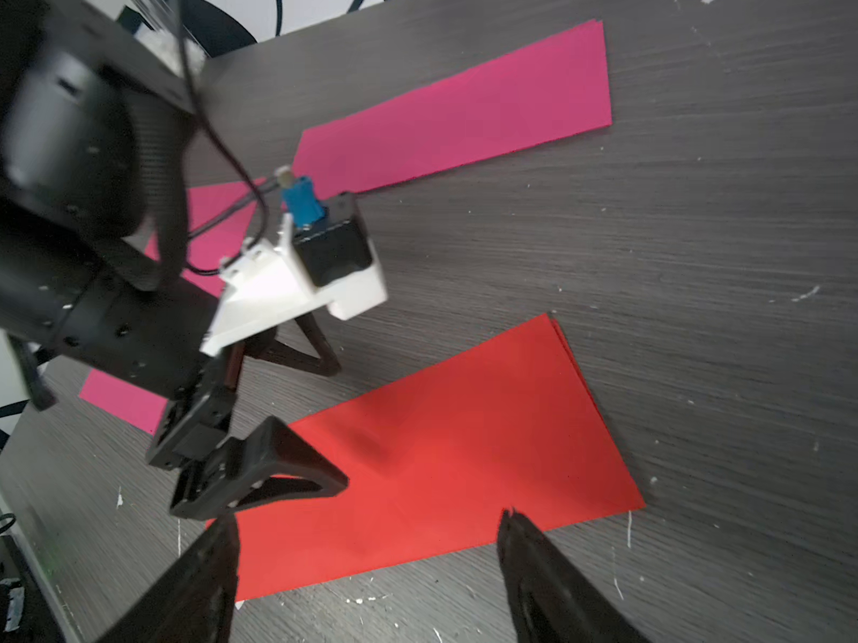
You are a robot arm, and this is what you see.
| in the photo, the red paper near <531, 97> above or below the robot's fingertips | above |
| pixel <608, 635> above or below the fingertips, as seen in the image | below |
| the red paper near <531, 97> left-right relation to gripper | right |
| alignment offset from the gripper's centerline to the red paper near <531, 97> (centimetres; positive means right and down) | [11.8, -11.2] |
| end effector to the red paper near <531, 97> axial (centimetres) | 26.9 |
